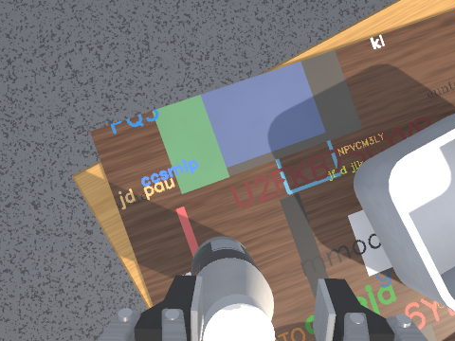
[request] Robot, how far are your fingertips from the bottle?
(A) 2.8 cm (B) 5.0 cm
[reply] (A) 2.8 cm
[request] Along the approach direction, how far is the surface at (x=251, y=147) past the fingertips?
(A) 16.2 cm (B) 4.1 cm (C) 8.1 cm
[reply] (A) 16.2 cm
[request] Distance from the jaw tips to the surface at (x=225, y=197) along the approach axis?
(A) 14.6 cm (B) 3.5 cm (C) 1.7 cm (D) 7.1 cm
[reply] (A) 14.6 cm
